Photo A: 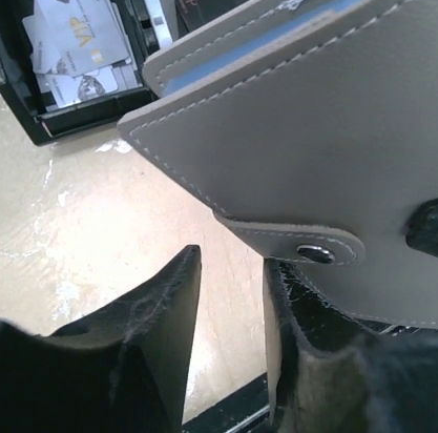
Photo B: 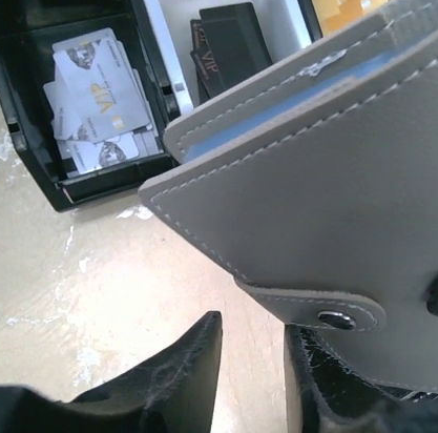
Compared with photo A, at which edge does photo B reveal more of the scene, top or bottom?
top
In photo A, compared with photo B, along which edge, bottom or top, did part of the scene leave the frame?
top
